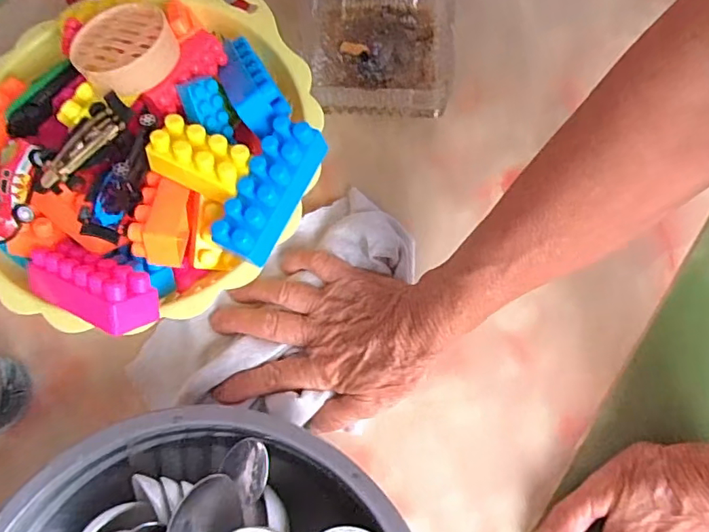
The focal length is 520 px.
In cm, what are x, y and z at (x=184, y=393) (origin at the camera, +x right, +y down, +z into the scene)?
(-11.2, 8.4, 34.3)

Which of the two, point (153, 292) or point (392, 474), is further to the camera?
point (392, 474)

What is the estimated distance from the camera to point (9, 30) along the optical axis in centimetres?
46.7

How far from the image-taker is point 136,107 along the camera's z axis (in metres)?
0.319

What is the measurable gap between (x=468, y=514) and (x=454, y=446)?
0.042 meters

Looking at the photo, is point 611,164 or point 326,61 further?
point 326,61

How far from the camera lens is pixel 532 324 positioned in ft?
1.191

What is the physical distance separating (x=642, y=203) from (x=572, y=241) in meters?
0.035

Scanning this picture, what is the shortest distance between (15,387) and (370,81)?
0.350 metres

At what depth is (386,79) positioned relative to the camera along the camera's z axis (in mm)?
417

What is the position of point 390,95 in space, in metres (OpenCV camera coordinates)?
(0.027, -0.127, 0.388)

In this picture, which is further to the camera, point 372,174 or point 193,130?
point 372,174

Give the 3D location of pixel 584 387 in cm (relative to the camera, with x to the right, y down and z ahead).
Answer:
(15.7, 8.3, 35.5)

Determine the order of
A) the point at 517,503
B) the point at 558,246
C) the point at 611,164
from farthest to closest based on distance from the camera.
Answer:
1. the point at 517,503
2. the point at 558,246
3. the point at 611,164

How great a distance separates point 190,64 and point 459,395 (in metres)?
0.280

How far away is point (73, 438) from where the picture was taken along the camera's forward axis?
1.180ft

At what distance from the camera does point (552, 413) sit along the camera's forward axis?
13.81 inches

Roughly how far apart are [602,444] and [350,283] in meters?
0.197

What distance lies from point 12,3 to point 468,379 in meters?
0.506

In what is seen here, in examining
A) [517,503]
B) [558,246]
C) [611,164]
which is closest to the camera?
[611,164]

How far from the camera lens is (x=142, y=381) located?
36.8 cm

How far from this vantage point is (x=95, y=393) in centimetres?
37.2

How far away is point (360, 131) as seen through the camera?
41.2cm
